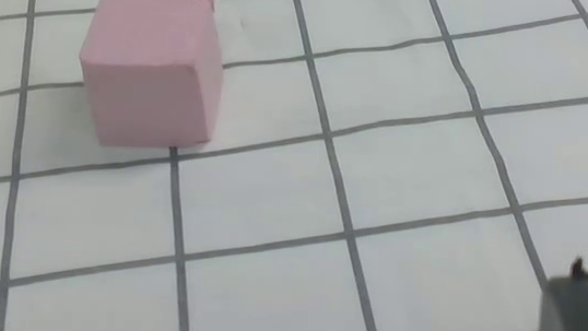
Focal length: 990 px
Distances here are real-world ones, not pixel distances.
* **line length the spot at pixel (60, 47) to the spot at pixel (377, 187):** 12.6 cm
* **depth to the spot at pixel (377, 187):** 28.6 cm
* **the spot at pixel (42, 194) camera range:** 29.3 cm
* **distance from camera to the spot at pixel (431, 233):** 27.3 cm
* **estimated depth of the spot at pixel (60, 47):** 33.9 cm
